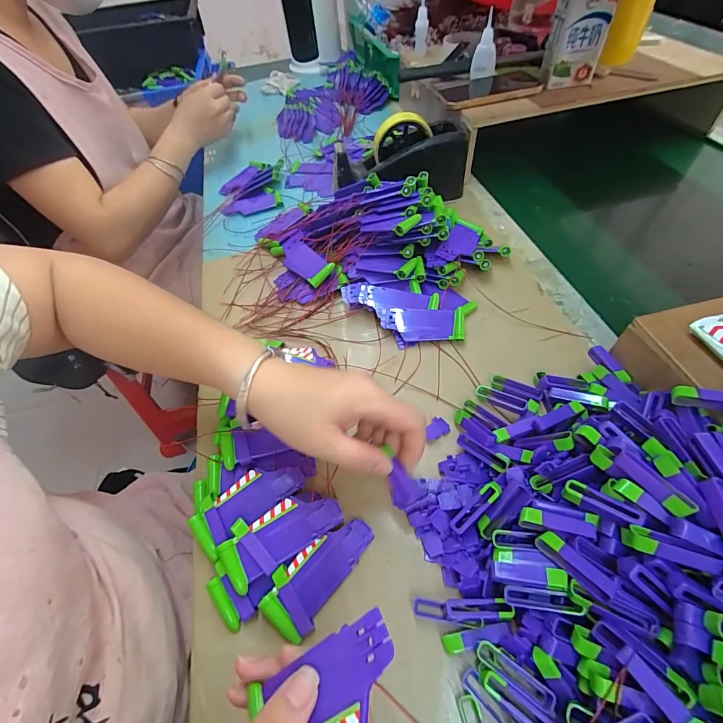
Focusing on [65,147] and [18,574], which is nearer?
[18,574]

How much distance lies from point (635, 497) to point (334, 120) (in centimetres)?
78.8

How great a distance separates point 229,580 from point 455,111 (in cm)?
62.8

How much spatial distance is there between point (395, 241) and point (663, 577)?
0.370 meters

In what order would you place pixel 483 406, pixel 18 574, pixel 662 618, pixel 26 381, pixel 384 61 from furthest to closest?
pixel 384 61 → pixel 26 381 → pixel 483 406 → pixel 662 618 → pixel 18 574

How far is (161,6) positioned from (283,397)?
148.0cm

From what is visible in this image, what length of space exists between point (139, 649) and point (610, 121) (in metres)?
0.973

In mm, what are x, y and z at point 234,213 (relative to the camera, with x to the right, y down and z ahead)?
(-202, -236, 578)

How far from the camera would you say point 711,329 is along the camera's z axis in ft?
0.941

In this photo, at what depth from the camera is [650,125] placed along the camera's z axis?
2.089 ft

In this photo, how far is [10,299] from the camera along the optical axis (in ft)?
0.816

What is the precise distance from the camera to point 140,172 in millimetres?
570

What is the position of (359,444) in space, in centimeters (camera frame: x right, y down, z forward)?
(-0.1, 5.8, 25.1)

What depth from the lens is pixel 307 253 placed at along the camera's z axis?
0.465m

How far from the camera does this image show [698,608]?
19.7 cm

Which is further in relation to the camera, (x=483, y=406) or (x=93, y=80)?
(x=93, y=80)

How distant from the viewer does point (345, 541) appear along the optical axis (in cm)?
28.1

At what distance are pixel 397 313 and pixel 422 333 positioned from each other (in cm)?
3.6

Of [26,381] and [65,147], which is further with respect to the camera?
[26,381]

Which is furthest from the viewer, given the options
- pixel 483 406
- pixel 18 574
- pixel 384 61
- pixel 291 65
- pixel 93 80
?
pixel 291 65

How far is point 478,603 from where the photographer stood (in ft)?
0.801

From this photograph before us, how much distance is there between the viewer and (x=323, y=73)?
90.4cm

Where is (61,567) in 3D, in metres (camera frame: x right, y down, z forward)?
(-0.170, 0.117, 0.206)
